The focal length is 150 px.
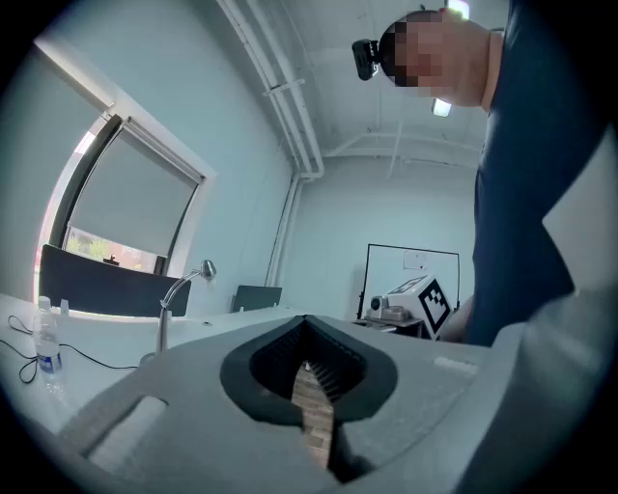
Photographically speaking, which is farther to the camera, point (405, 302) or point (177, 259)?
point (177, 259)

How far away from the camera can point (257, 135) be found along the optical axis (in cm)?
124.3

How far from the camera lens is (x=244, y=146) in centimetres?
112.2

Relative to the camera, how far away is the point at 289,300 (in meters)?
1.88

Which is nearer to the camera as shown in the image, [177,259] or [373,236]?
[177,259]

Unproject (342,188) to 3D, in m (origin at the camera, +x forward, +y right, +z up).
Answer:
(2.202, 0.530, 0.915)

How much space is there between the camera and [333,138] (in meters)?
2.10

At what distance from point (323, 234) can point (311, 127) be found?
1378 mm

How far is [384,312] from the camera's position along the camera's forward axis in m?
0.17

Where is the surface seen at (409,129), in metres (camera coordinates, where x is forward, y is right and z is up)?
(1.552, 1.490, 1.722)

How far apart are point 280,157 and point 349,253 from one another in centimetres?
156.6

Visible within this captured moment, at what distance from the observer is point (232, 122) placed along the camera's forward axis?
0.92m

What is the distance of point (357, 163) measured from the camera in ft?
7.54

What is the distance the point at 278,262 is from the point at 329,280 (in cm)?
70.3

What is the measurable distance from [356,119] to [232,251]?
2.49 metres

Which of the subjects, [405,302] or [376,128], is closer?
[405,302]

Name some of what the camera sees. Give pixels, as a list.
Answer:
- lamp [162,329]

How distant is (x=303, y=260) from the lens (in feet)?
6.55
